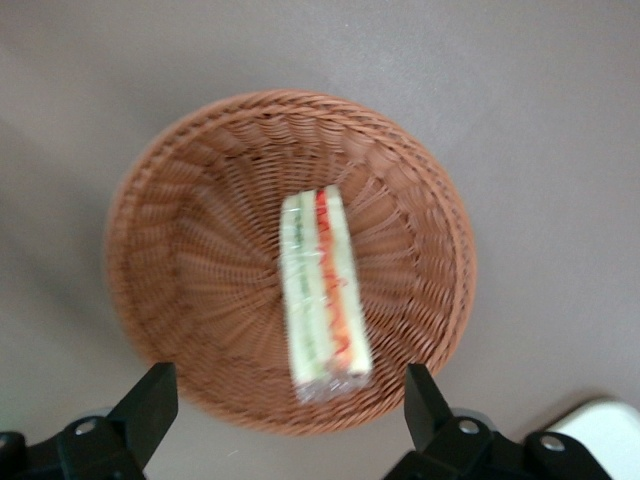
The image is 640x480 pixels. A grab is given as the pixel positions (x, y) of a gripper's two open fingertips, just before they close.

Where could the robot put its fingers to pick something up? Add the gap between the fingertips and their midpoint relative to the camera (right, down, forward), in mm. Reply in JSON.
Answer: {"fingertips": [[279, 337], [375, 319]], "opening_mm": 67, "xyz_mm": [3, 56, 262]}

